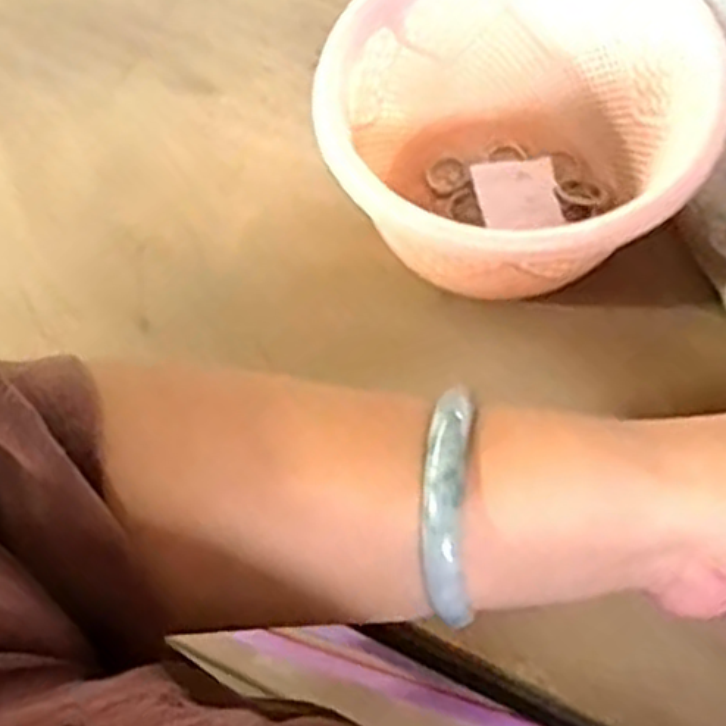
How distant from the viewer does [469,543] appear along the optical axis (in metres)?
0.263

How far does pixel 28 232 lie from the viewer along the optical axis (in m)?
0.436

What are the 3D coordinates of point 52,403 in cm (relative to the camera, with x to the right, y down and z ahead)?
(-8.7, 1.1, 26.4)

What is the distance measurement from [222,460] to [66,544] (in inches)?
1.87

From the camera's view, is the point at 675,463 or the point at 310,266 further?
the point at 310,266

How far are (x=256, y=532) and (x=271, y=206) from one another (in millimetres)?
232

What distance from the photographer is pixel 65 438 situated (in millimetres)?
258

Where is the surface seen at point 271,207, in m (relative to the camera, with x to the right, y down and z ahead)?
(-0.044, -0.071, 0.458)

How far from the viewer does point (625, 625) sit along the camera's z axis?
0.368 metres

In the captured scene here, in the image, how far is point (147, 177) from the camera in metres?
0.457

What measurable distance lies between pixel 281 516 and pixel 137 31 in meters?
0.327

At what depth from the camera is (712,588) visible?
0.269 m

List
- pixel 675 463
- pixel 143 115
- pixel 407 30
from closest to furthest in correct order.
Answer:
pixel 675 463, pixel 407 30, pixel 143 115

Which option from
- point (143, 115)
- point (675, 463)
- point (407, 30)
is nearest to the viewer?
point (675, 463)

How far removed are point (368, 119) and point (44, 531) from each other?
0.870ft

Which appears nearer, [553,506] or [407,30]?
[553,506]

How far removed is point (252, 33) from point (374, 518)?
331 mm

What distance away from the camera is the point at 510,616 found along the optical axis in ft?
1.212

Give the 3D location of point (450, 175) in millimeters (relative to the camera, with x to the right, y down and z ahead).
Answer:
(39, -85, 468)

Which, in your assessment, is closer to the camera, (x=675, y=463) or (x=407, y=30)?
(x=675, y=463)

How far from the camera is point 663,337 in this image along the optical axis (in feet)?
1.482

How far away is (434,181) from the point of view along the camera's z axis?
46.6cm

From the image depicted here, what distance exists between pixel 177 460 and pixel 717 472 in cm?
13.8
